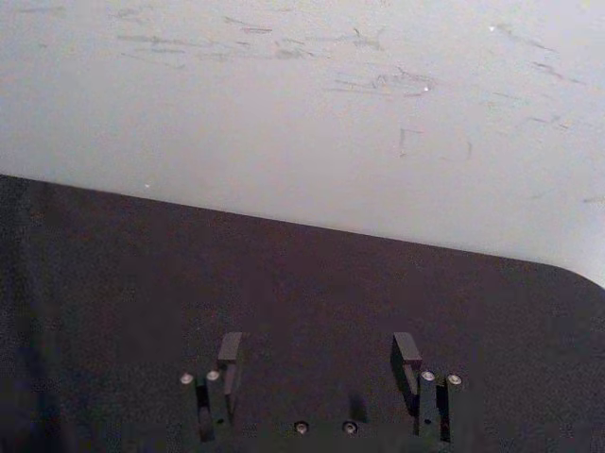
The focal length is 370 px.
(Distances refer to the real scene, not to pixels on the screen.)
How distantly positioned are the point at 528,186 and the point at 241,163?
0.28 m

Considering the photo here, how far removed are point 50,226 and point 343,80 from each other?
0.974ft

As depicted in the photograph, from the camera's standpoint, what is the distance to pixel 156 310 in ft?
0.92

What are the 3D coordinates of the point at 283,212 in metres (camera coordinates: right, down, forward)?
(-0.018, -0.015, 0.399)

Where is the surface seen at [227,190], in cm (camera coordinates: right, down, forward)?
(-7.7, -3.9, 39.2)

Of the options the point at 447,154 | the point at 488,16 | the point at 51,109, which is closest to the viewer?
the point at 488,16

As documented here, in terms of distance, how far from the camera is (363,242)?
378 millimetres

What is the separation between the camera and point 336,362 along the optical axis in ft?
0.88

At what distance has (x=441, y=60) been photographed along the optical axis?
0.986ft

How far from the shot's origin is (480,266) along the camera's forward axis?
36.8 centimetres

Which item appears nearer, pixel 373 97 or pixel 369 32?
pixel 369 32

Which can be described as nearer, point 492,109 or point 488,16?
point 488,16

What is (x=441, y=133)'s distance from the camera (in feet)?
1.09

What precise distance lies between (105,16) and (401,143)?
28.0 cm

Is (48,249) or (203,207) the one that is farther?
(203,207)

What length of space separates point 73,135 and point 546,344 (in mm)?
482

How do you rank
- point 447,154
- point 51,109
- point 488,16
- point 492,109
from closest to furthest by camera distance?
point 488,16 → point 492,109 → point 447,154 → point 51,109

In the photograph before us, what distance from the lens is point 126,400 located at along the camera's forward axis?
0.23 meters

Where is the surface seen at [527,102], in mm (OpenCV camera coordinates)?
(190, -105, 310)

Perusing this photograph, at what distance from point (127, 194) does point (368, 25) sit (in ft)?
0.98

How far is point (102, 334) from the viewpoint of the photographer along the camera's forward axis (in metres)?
0.26

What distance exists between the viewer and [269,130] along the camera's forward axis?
0.35 m

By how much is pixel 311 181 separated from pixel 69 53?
251 millimetres
